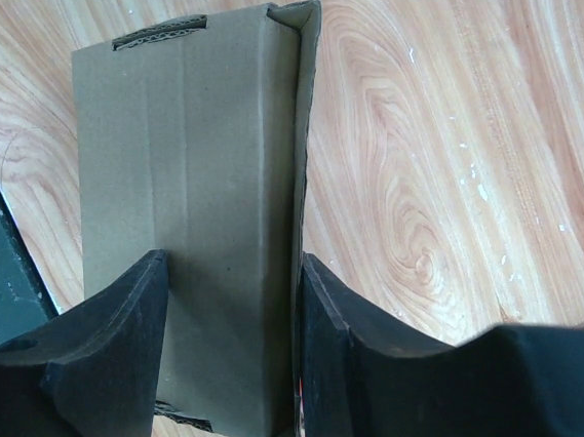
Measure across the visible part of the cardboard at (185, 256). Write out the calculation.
Actual size ≈ 13.2 cm
Edge pixels: (177, 419), (197, 15)
Size in the image = sqrt((197 - 177)^2 + (419 - 15)^2) = 404 px
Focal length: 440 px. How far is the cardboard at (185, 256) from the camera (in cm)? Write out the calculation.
Depth = focal length * actual size / size in the image = 440 * 13.2 / 404 = 14.4 cm
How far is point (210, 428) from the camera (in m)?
0.143
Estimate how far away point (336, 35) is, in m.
0.206
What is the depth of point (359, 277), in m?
0.214
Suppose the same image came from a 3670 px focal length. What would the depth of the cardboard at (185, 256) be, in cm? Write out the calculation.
Depth = focal length * actual size / size in the image = 3670 * 13.2 / 404 = 119.9 cm
